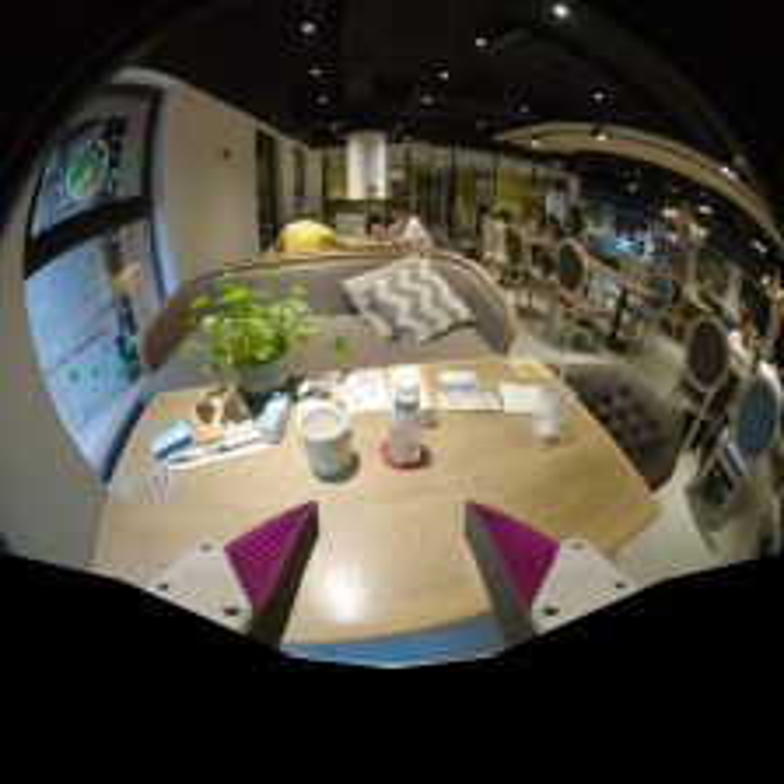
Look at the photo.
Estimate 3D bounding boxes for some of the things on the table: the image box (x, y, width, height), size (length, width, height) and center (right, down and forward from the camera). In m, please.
- white mug: [298, 406, 56, 70], [0.086, 0.083, 0.097], [-0.113, 0.090, 0.519] m

